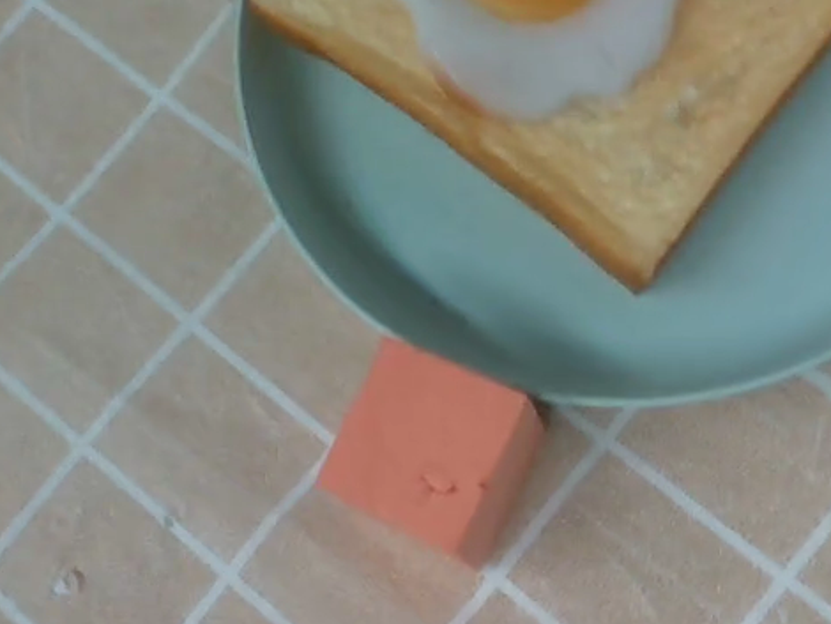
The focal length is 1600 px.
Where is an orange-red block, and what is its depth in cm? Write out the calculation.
Location: (435, 441)
Endpoints: (398, 527), (470, 372)
Apparent span = √((470 − 398)² + (527 − 372)²) = 171 px
Actual span ≈ 3.6 cm
Distance from the camera = focal length × actual span / apparent span = 1600 × 3.6 / 171 = 33.7 cm
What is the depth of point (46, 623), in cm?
37.7
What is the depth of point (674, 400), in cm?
34.2
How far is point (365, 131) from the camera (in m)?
0.394
